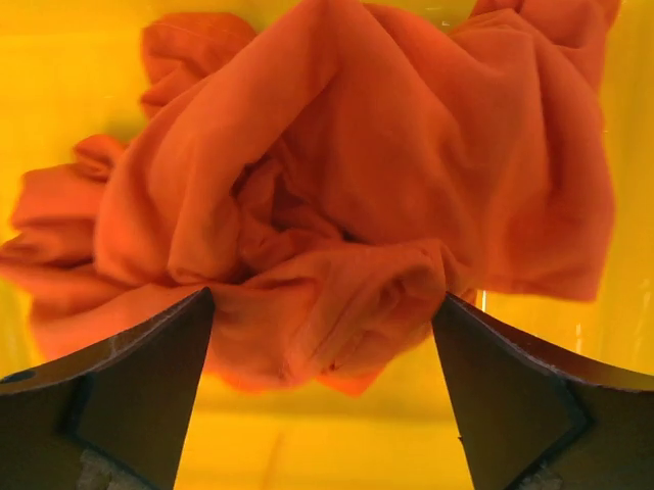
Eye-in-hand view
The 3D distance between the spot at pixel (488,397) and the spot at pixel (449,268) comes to 0.05 m.
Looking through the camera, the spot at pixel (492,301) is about 0.21 m away.
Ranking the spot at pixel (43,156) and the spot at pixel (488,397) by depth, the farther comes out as the spot at pixel (43,156).
